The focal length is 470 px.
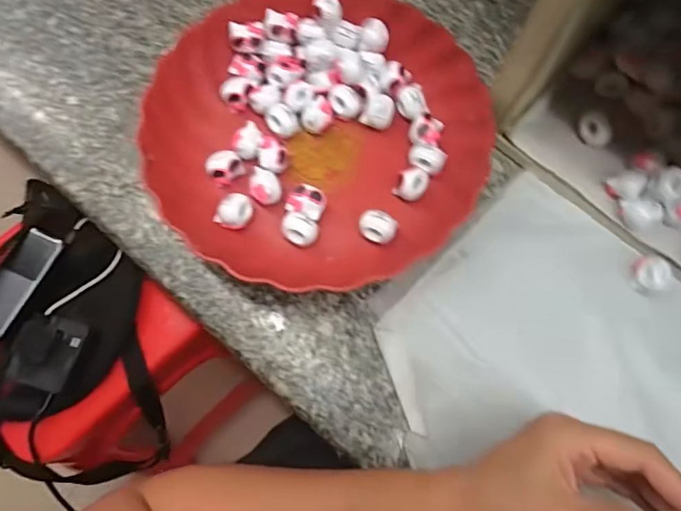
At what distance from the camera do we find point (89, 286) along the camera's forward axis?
0.578 metres

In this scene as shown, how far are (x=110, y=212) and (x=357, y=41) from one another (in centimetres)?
23.3

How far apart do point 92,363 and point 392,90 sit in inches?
18.43

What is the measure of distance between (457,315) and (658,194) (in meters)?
0.159

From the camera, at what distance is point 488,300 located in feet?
1.102

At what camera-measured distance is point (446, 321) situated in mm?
330

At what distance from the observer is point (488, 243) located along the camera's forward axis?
1.129 feet

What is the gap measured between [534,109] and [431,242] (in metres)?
0.133

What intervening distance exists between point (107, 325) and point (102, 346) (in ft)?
0.080

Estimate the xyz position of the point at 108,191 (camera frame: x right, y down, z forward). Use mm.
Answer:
(-178, -49, 359)

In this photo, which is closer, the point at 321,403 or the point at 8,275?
the point at 321,403

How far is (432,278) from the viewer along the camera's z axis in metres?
0.336

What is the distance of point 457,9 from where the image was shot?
0.416 meters

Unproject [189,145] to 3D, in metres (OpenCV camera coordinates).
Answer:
(-0.114, -0.083, 0.351)

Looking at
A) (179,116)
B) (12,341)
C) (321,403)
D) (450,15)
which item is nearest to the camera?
(321,403)

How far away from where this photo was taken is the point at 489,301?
336 mm

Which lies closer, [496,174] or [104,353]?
[496,174]

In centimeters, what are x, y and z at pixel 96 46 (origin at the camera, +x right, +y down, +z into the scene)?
(-21.3, -18.2, 40.2)

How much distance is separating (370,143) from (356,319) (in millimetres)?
139

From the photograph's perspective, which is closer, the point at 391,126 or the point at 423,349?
the point at 423,349

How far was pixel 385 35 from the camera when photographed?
0.370 m

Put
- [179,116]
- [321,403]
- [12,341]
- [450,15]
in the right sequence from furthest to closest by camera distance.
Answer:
1. [12,341]
2. [450,15]
3. [179,116]
4. [321,403]

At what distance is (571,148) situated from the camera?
13.70 inches
